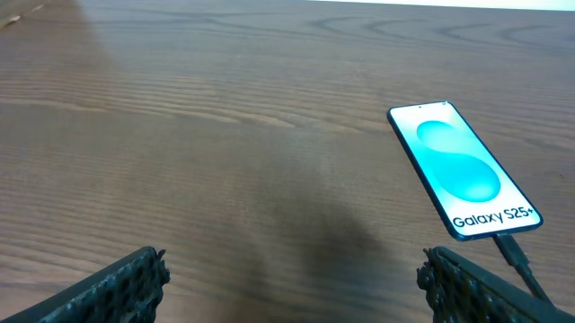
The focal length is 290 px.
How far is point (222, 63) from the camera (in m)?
0.404
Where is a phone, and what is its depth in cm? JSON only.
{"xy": [483, 206], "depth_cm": 23.9}
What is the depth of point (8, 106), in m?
0.350
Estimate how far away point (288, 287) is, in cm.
20.8
